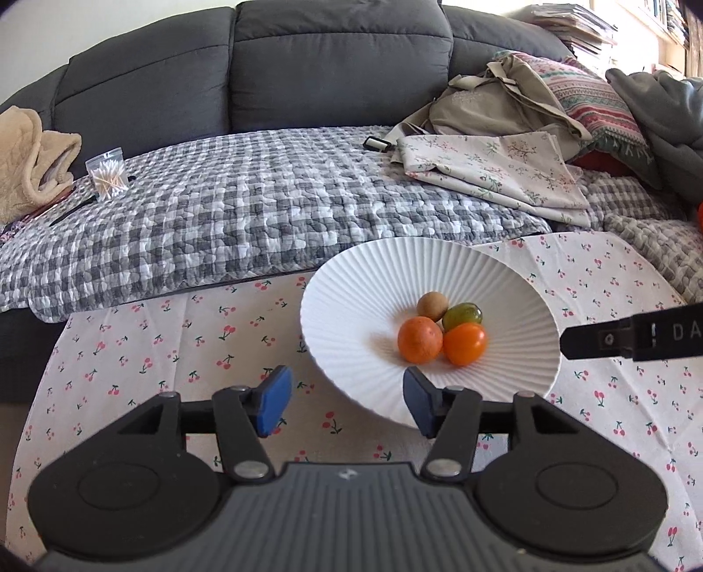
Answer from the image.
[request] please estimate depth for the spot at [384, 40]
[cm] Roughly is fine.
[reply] about 66 centimeters
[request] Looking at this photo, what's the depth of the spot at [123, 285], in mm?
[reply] about 325 millimeters
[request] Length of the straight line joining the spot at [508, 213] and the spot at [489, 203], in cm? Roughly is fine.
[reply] about 3 centimeters
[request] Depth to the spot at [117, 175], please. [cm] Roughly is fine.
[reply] about 44 centimeters
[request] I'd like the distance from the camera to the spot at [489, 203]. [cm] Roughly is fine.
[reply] about 41 centimeters
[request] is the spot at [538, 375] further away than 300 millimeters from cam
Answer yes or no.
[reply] no
